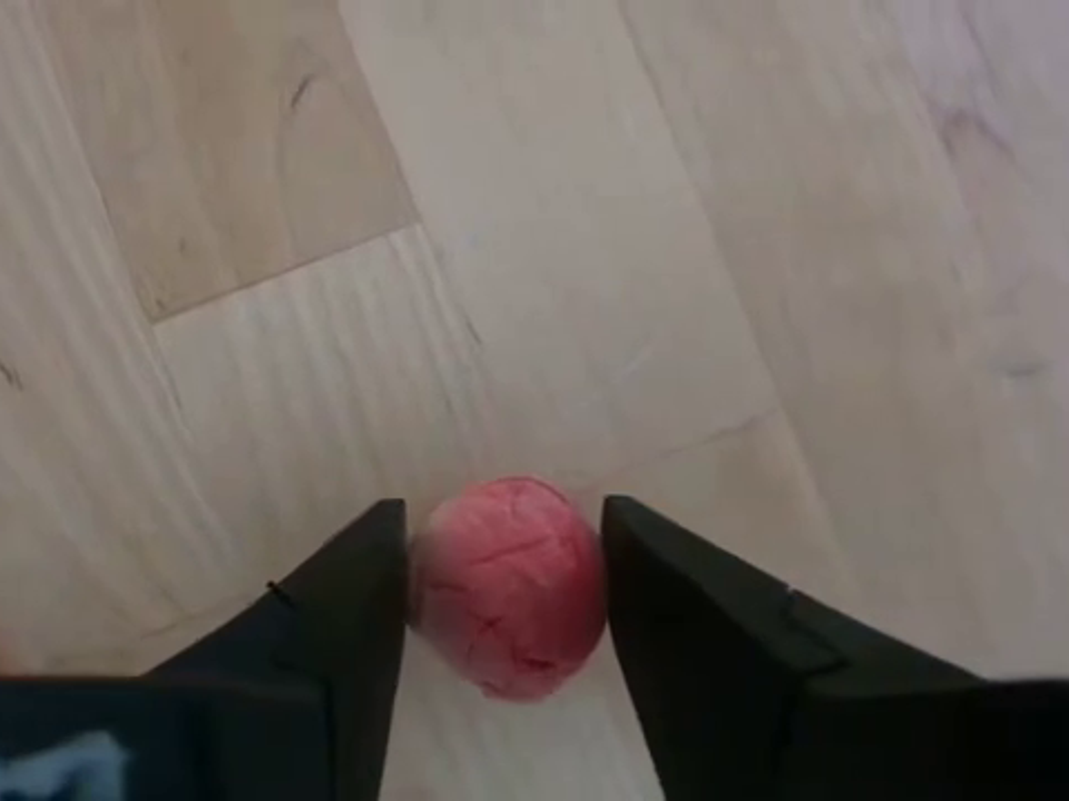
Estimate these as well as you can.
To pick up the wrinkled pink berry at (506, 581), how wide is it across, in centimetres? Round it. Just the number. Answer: 3
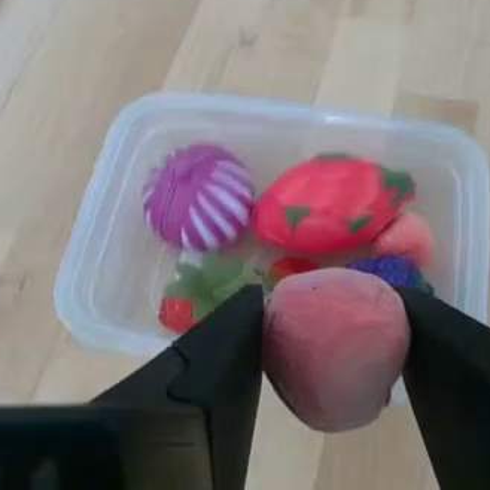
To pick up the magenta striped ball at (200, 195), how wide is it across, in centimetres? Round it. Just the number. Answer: 5
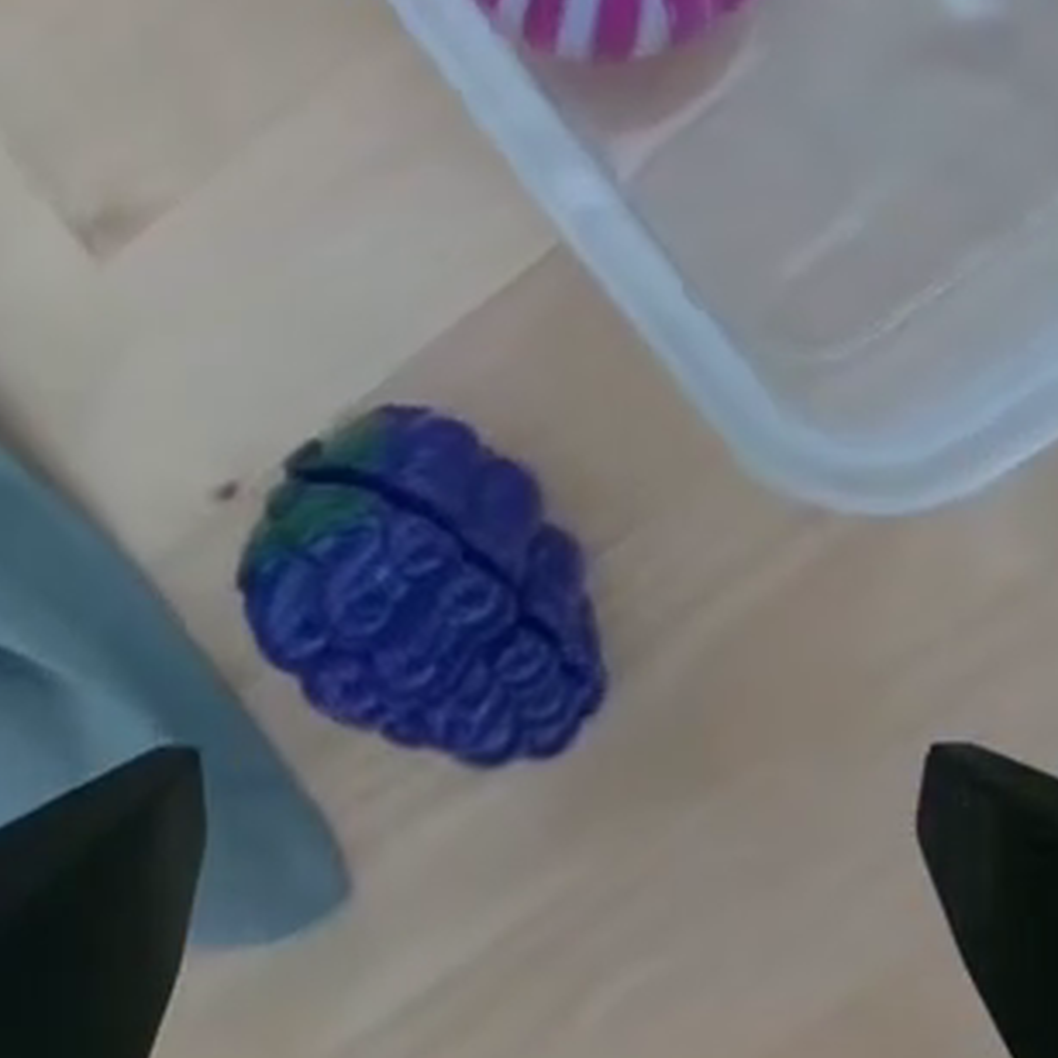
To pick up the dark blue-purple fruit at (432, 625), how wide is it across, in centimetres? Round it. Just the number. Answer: 5
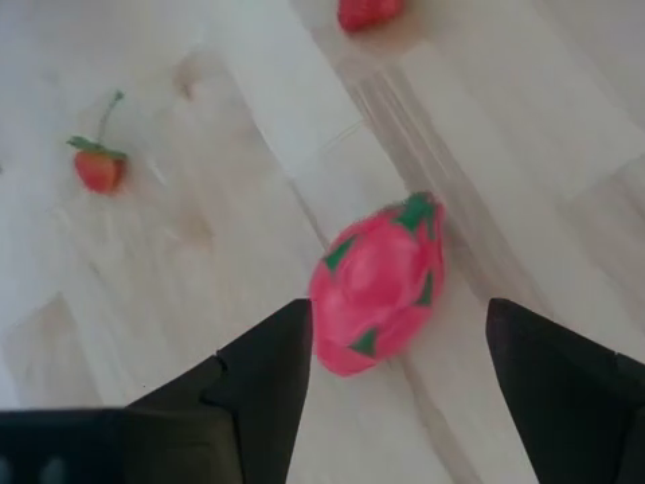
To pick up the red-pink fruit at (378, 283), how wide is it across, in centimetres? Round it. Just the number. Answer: 5
